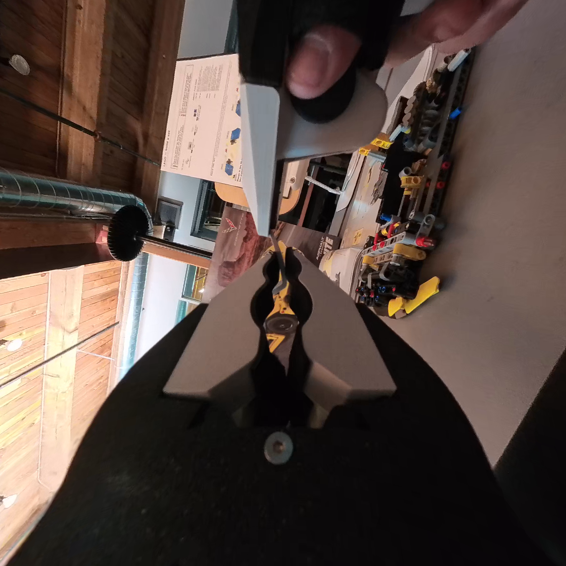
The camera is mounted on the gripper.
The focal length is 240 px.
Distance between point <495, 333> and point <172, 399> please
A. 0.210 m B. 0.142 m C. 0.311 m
B

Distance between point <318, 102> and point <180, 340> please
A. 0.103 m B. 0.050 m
A

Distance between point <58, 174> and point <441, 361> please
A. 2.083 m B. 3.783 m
B

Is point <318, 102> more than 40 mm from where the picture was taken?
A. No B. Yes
B

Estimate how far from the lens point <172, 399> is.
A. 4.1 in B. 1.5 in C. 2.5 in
C

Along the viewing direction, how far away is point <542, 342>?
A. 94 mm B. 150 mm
A

